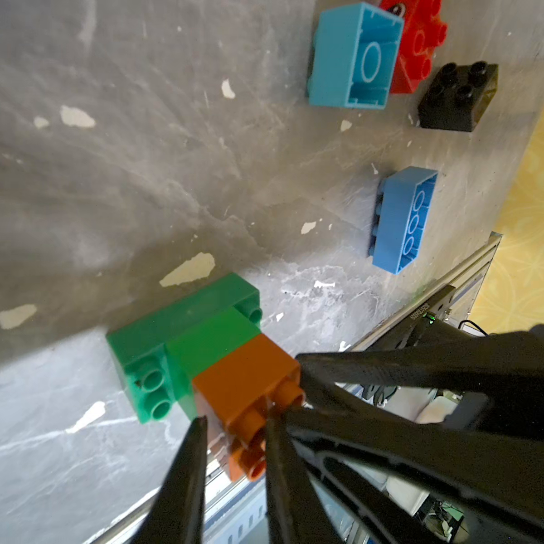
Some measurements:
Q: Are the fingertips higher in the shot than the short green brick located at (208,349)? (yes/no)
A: No.
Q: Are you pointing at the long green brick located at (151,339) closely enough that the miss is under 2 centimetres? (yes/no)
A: No
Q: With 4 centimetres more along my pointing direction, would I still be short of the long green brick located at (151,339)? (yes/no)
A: No
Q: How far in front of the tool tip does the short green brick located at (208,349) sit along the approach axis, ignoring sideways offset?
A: The short green brick located at (208,349) is 2.1 centimetres ahead.
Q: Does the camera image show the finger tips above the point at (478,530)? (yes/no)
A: Yes.
